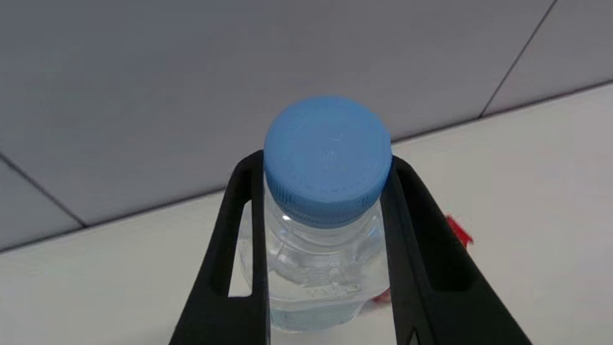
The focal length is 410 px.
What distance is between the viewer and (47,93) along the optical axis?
23.1cm

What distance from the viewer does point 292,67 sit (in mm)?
282

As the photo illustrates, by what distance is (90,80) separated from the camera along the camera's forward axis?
0.767 ft

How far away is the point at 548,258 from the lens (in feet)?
1.195

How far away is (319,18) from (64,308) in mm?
308

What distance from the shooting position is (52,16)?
0.194 meters

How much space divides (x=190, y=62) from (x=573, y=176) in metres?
0.374

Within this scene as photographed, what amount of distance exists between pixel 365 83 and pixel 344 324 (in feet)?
0.640

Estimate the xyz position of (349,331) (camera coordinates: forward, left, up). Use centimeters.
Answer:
(33.1, -3.5, -12.9)

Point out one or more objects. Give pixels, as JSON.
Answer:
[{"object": "blue cap", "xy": [327, 156]}, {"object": "soda water", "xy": [321, 250]}]

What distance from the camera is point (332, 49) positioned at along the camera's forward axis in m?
0.279

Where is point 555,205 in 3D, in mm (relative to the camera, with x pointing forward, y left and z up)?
(390, -234, -31)

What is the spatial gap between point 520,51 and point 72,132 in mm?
358

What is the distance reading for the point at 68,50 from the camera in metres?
0.212

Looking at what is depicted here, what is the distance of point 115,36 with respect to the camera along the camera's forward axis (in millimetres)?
215

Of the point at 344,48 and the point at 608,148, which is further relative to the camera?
the point at 608,148

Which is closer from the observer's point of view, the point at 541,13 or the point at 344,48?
the point at 344,48

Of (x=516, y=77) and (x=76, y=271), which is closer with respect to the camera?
(x=76, y=271)
